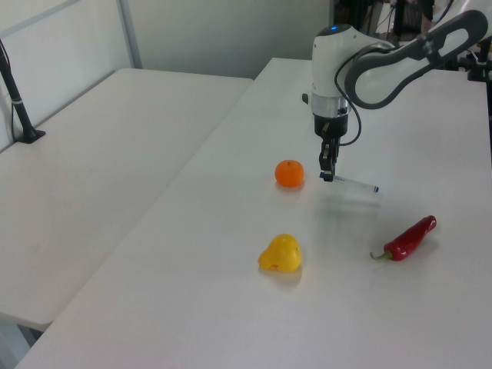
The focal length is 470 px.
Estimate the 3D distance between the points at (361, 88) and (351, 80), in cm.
2.6
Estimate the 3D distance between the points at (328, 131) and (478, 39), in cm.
34.1
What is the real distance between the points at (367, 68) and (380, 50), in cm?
7.4
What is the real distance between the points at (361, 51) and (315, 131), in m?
0.206
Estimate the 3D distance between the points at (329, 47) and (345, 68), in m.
0.056
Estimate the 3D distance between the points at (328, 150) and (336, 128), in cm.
5.3
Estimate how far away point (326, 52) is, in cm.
93.8
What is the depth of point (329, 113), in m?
1.004
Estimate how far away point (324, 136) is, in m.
1.045
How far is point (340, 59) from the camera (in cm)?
94.1
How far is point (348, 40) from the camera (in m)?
0.929
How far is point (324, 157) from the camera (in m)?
1.045
